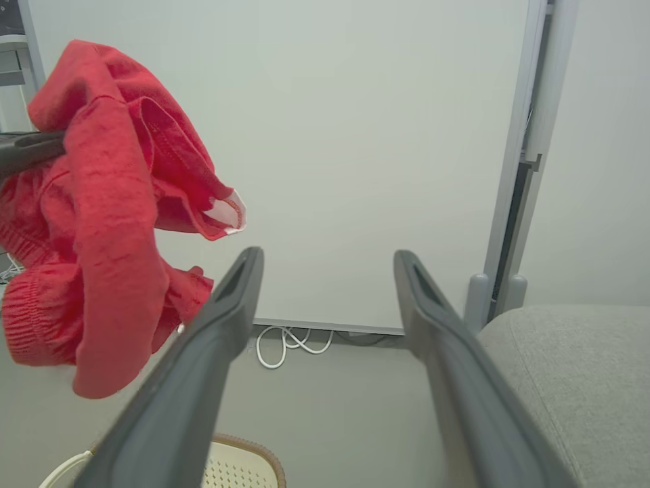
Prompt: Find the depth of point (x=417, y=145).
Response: 25.0 inches

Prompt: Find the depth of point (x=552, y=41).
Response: 21.0 inches

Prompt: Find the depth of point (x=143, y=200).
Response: 5.6 inches

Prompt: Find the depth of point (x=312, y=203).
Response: 28.1 inches

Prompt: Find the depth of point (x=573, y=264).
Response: 26.7 inches

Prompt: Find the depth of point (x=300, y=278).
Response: 31.3 inches

